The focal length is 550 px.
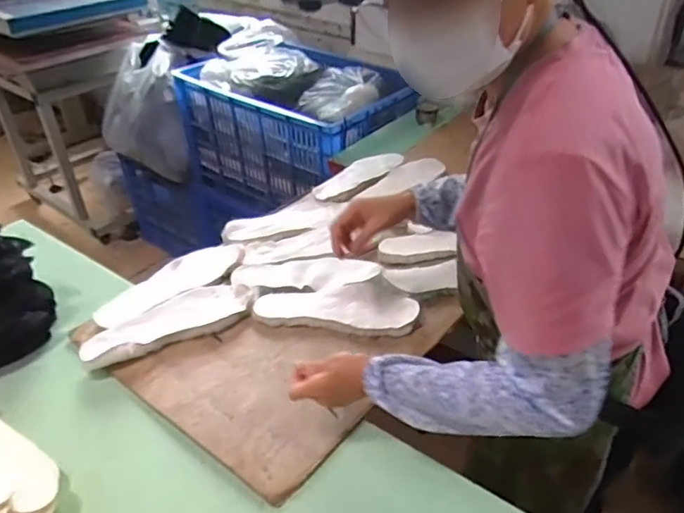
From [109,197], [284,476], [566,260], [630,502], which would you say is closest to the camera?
[566,260]

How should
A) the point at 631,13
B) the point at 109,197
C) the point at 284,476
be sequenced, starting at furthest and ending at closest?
1. the point at 109,197
2. the point at 631,13
3. the point at 284,476

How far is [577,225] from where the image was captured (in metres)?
0.445

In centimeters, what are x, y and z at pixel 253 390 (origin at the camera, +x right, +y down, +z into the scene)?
(-12.7, 19.2, 80.0)

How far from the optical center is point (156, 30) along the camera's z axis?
1836mm

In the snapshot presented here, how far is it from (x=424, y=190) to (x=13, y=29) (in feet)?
5.186

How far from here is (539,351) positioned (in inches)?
19.97

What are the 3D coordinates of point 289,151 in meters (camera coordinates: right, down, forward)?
(-0.145, -0.292, 1.542)

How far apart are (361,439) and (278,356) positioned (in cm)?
20.2

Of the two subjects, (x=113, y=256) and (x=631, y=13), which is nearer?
(x=631, y=13)

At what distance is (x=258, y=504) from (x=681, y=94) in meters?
1.366

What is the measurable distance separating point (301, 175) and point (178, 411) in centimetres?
89.7

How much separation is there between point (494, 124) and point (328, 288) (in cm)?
47.4

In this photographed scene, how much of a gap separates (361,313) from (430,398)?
30.6 cm

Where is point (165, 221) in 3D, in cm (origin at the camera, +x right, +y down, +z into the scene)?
(-66.1, -13.1, 211.7)

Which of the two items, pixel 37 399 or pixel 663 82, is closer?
pixel 37 399

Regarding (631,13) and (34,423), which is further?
(631,13)

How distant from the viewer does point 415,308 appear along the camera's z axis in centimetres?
89.5

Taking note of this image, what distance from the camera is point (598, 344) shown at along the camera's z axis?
19.53 inches

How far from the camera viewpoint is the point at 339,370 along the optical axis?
67.3 centimetres

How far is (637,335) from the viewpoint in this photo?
0.612 m

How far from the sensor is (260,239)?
3.561ft

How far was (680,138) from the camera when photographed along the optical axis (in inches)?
47.78
